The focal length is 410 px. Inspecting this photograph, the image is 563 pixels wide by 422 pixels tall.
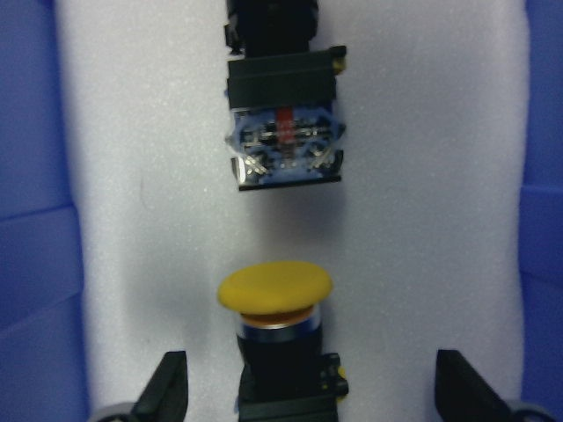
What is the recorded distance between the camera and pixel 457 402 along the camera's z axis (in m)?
0.13

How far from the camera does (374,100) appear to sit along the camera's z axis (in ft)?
0.50

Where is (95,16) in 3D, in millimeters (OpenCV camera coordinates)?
(-69, -72, 148)

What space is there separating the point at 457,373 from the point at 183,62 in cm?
14.2

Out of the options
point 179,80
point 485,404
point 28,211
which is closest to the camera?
point 485,404

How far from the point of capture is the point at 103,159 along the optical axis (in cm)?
15.4

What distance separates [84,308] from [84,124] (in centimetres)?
7.1

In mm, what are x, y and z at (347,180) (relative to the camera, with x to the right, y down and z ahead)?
(24, -12, 156)

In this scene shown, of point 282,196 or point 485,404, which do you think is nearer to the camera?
point 485,404

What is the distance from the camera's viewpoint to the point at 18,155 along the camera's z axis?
0.13m

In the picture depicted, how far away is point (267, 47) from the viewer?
0.405 ft

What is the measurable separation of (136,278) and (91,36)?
92mm

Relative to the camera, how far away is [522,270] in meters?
0.16

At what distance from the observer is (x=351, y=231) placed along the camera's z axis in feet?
0.52

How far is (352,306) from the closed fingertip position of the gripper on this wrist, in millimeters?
25

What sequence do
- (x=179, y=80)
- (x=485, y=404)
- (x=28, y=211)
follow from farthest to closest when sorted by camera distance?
1. (x=179, y=80)
2. (x=28, y=211)
3. (x=485, y=404)

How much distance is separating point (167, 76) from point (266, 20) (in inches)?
1.94

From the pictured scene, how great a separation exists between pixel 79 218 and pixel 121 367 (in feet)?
0.20

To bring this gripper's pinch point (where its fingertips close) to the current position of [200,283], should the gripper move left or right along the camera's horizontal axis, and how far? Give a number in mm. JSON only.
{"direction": "left", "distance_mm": 45}

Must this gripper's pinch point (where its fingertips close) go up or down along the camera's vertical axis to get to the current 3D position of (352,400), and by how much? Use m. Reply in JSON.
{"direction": "down", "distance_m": 0.018}

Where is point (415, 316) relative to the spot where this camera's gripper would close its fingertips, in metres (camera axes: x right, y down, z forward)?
(0.040, -0.016, 0.001)

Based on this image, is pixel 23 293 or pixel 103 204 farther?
pixel 103 204

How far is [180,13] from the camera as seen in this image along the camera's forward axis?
149 mm

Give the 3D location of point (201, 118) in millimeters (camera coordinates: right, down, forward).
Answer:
(-31, -35, 153)

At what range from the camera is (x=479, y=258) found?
15.8 cm

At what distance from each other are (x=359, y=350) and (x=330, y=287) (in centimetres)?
3.8

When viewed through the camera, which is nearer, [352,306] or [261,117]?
[261,117]
